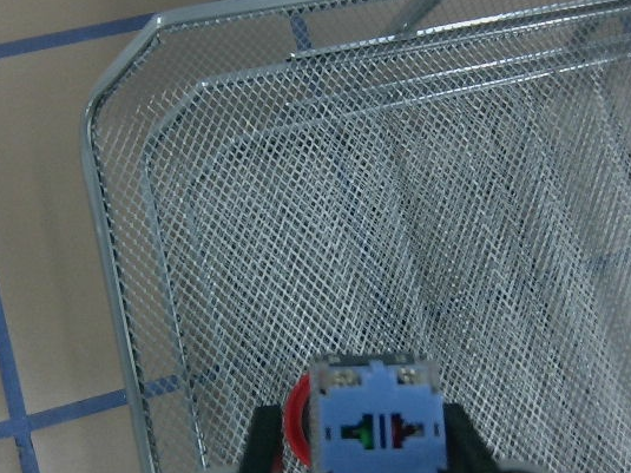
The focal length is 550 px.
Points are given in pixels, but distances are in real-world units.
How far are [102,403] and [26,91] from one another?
20.7cm

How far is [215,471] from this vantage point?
123 millimetres

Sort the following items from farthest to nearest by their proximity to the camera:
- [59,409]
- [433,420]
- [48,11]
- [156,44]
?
[48,11] → [59,409] → [156,44] → [433,420]

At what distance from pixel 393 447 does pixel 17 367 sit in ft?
0.931

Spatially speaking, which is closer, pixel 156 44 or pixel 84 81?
pixel 156 44

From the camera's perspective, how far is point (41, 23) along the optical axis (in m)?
0.361

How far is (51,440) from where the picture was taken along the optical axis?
33.6 cm

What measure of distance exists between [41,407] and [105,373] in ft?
0.140

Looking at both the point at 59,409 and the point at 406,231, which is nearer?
the point at 406,231

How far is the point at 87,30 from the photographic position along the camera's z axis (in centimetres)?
36.3

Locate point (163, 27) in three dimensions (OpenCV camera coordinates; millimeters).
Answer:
(-49, -68, 177)

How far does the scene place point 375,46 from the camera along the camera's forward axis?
0.762ft

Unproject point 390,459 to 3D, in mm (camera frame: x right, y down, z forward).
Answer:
(20, 59, 144)

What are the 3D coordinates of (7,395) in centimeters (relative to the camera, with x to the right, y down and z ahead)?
(-18.9, 9.8, 33.7)

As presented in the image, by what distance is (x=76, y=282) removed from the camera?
0.347 metres

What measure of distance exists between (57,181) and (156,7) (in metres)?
0.134

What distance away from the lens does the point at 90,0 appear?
14.38 inches

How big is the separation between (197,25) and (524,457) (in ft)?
0.940

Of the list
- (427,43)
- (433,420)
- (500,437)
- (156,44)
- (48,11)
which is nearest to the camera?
(433,420)

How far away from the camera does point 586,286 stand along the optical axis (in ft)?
1.036

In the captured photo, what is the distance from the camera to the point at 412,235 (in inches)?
12.52

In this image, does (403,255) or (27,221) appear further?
(27,221)

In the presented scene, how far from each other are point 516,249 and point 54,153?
29.3 cm
